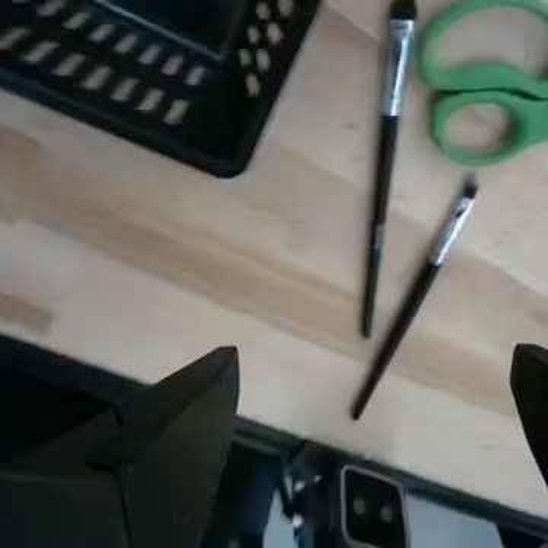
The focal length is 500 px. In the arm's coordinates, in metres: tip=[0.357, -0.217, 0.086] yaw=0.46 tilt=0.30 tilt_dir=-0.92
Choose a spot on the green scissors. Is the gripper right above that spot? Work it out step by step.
Green scissors: at (510, 99)
Going straight down, the gripper lands at: (346, 179)
Gap right in the image ≈ 0.056 m
Gap up in the image ≈ 0.029 m
Image right, in the arm's axes = (cos(yaw), sin(yaw)) = (cos(0.46), sin(0.46)) = (0.896, 0.444)
Image up, in the arm's axes = (-sin(yaw), cos(yaw)) = (-0.444, 0.896)
Move = gap right * image right + gap up * image up = 0.056 * (0.896, 0.444) + 0.029 * (-0.444, 0.896) = (0.037, 0.051) m
New position = tip + move = (0.357, -0.217) + (0.037, 0.051) = (0.394, -0.166) m
Length of the move = sqrt(0.037^2 + 0.051^2) = 0.063 m
Lined up (within 0.02 m)? 0.063 >= 0.02, so no
